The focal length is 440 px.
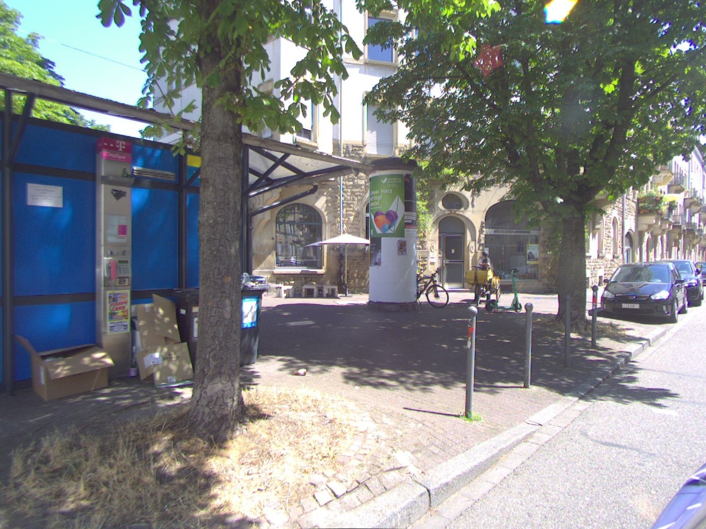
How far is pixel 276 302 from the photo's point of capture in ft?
42.9

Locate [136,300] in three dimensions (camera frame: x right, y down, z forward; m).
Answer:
(-2.55, 0.41, 5.17)

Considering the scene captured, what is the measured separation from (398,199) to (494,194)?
27.1ft

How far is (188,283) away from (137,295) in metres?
0.65

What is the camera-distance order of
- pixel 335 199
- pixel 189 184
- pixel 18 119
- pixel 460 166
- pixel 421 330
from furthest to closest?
pixel 335 199 > pixel 460 166 > pixel 421 330 > pixel 189 184 > pixel 18 119

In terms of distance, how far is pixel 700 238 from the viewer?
166 feet

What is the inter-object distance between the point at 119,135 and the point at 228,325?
246 cm

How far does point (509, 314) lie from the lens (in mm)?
10704

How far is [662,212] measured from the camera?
29.4m

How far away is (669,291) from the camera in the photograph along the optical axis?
1145cm

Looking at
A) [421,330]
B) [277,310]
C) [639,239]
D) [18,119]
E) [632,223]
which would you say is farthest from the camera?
[639,239]

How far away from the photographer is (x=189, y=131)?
10.8ft

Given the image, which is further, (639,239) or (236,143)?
(639,239)

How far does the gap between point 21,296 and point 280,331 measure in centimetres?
428

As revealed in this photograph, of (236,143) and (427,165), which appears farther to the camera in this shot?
(427,165)

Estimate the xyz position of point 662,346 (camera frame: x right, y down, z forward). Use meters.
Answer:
(5.60, 1.43, 7.95)

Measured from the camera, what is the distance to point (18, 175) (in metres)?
4.34

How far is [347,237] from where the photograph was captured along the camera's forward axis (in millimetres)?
15292

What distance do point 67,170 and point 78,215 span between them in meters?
0.46

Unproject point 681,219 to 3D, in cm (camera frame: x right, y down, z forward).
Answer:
(2877, -378, 3832)

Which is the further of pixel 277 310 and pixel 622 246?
pixel 622 246

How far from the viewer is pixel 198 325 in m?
5.16

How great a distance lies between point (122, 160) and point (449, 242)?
15169 mm
